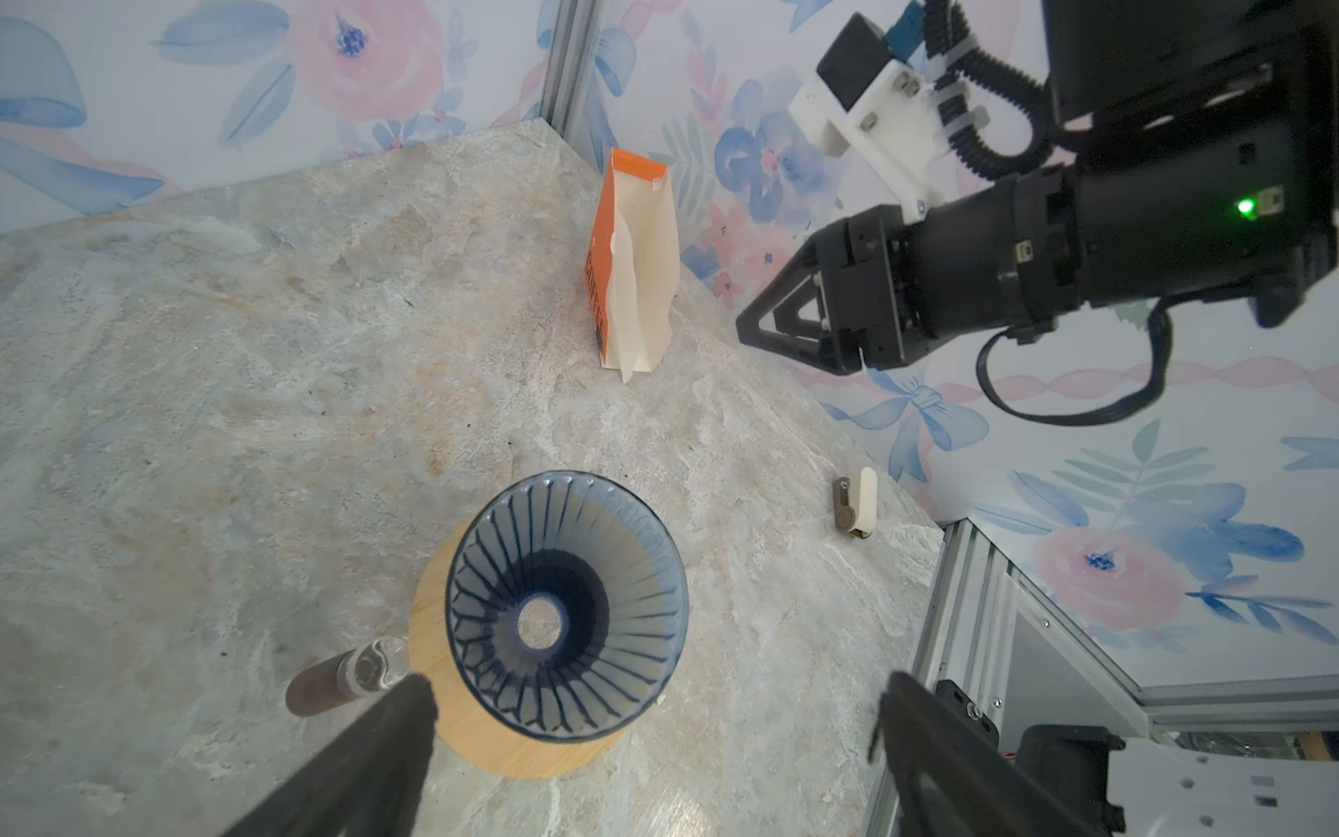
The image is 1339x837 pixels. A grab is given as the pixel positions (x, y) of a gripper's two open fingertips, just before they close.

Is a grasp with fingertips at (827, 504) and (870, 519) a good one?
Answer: Yes

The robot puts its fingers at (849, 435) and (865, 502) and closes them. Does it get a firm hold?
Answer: No

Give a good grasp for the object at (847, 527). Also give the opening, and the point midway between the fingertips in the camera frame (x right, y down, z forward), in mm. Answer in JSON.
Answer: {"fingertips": [[841, 473], [857, 545]], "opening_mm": 76, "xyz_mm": [204, 80, 502]}

